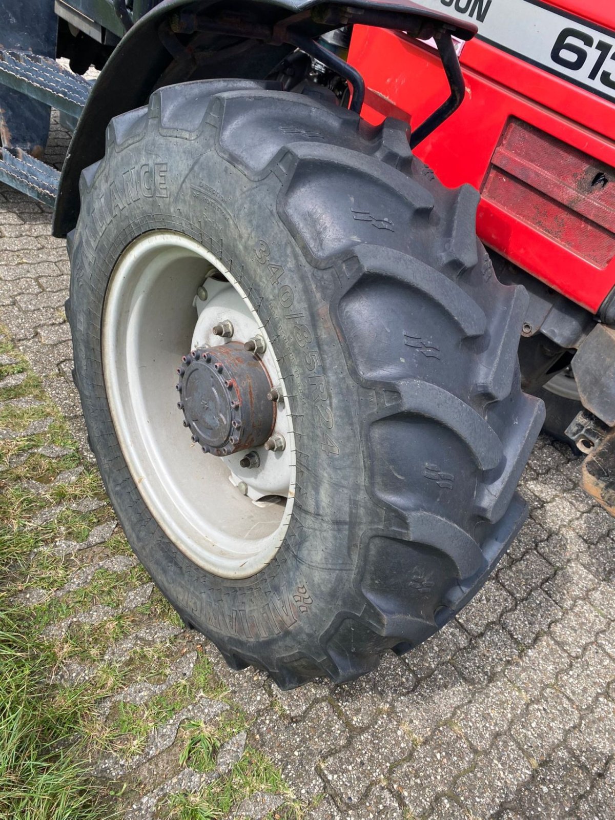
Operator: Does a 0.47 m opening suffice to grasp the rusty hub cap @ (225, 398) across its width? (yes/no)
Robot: Yes
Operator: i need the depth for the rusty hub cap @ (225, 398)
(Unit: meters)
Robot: 1.71 m
